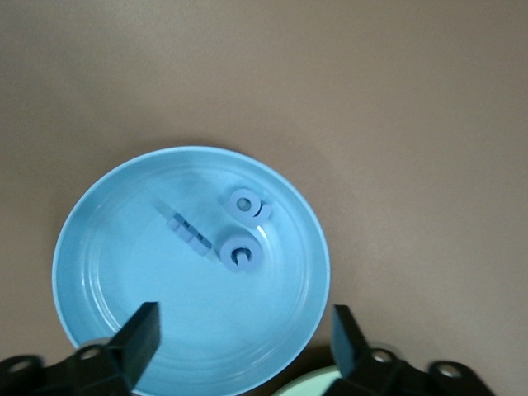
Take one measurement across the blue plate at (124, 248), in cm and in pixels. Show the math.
True span ≈ 19.3 cm
Edge pixels: (52, 271), (329, 271)
Span in the image = 329 − 52 = 277 px
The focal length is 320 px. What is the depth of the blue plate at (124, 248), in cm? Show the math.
Distance from the camera = focal length × true span ÷ span in the image = 320 × 19.3 ÷ 277 = 22.3 cm
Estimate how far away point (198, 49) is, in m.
0.226
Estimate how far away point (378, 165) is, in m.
0.257
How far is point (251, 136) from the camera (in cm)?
24.1
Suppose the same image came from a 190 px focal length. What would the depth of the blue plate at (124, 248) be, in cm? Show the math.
Distance from the camera = focal length × true span ÷ span in the image = 190 × 19.3 ÷ 277 = 13.2 cm
